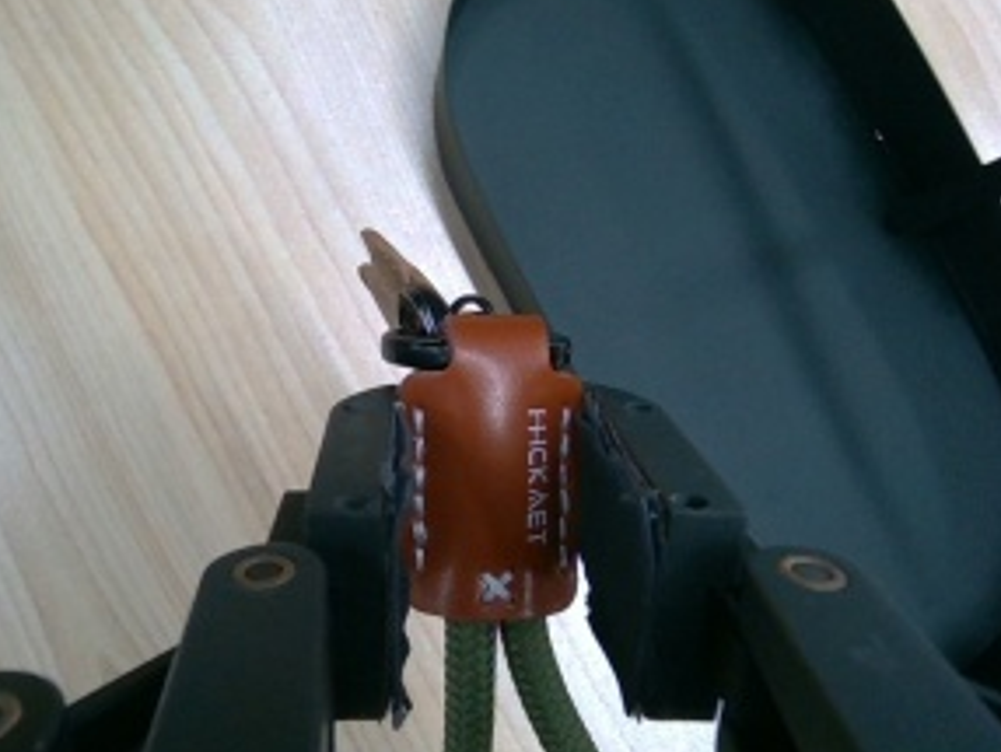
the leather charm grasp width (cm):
1.9
